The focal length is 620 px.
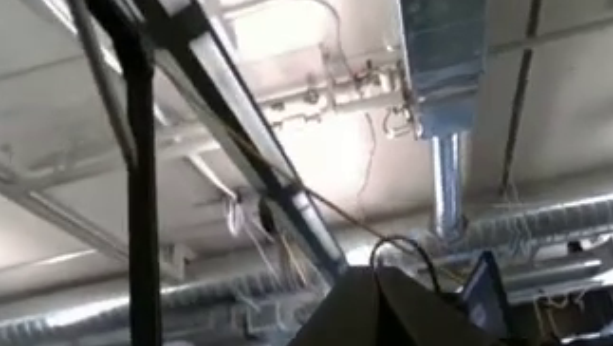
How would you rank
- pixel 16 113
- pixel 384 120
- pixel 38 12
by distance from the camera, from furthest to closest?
pixel 384 120 > pixel 16 113 > pixel 38 12

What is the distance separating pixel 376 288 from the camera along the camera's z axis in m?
0.09

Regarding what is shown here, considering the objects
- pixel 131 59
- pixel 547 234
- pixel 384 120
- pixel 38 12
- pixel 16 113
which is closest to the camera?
pixel 131 59

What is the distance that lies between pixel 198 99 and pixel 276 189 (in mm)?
758

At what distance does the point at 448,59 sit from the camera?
106.40 inches

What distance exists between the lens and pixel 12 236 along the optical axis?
423.0 cm

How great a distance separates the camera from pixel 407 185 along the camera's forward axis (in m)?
4.46

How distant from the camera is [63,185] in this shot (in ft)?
12.38

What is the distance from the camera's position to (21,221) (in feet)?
13.32

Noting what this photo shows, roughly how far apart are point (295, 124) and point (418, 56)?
1073 millimetres

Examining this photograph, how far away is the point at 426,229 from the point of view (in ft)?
15.92

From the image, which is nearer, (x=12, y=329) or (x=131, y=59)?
(x=131, y=59)

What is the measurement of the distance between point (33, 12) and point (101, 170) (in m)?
1.10

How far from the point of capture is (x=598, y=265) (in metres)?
5.16

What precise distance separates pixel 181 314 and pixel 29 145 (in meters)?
2.44

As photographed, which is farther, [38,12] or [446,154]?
[446,154]

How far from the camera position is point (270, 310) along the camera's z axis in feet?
18.15

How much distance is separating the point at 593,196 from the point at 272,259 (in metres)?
2.49

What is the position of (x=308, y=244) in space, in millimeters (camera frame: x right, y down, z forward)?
(13, 381, 3285)

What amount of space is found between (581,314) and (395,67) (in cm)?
357.6

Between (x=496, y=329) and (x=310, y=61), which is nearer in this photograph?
(x=496, y=329)

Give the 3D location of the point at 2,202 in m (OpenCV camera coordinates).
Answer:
(-1.859, 0.182, 3.812)

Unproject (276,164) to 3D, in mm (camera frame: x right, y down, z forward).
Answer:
(-120, -33, 2498)
